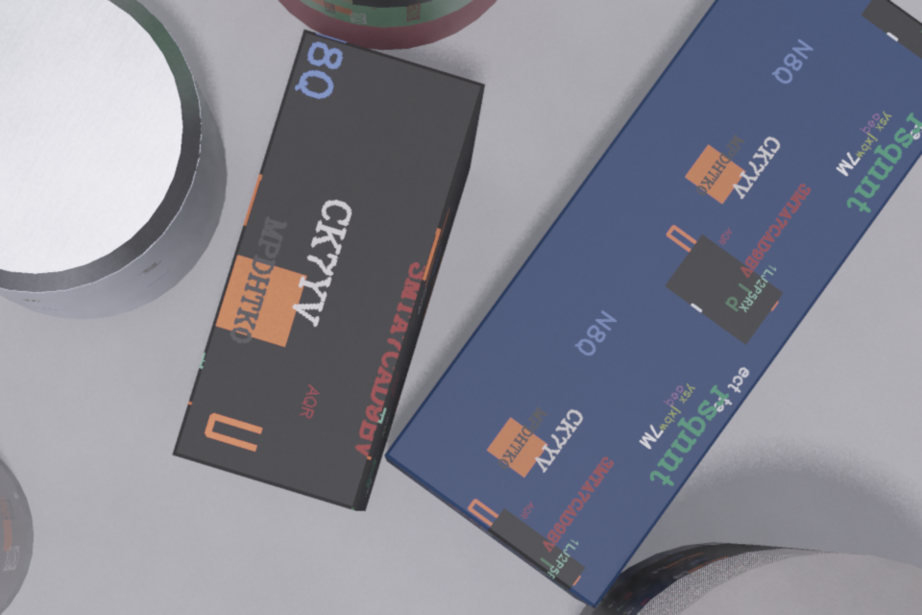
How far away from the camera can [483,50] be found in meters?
0.836

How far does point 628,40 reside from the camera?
837mm

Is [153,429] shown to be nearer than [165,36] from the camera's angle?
No

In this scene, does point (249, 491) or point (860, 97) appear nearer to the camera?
point (860, 97)

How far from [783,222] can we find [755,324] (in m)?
0.025

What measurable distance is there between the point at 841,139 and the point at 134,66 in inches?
6.47

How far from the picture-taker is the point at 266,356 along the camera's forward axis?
26.14 inches

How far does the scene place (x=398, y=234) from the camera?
0.666 metres

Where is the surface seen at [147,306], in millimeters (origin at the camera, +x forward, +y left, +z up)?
(830, 81, 0)

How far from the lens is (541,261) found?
0.743 meters

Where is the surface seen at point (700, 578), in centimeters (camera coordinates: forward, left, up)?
(64.1, -4.8, -5.4)

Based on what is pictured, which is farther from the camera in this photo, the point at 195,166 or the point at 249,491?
the point at 249,491

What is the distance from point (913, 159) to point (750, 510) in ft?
0.408

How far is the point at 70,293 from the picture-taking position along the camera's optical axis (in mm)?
735

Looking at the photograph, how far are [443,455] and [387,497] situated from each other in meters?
0.091

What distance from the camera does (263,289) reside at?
66.5 centimetres

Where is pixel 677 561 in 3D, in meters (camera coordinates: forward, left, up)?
(0.741, -0.050, -0.059)

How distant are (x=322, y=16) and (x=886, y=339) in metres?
0.169

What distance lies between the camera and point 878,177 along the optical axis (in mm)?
745

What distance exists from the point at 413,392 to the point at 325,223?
6.68 inches

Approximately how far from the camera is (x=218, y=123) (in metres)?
0.834
